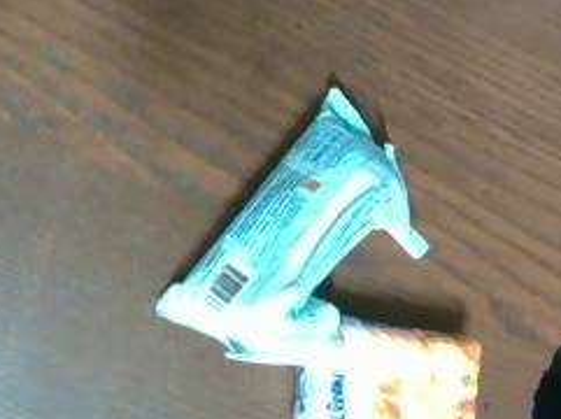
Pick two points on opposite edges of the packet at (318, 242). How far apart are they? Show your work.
Actual size ≈ 11.6 cm
Endpoints: (226, 355), (395, 150)
Apparent size = √((395 - 226)² + (355 - 150)²) = 266 px
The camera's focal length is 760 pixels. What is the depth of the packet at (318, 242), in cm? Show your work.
Depth = focal length × actual size / apparent size = 760 × 11.6 / 266 = 33.1 cm
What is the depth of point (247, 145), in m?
0.354
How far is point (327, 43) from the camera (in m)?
0.366
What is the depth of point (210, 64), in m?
0.356
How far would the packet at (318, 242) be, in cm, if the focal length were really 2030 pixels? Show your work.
Depth = focal length × actual size / apparent size = 2030 × 11.6 / 266 = 88.5 cm
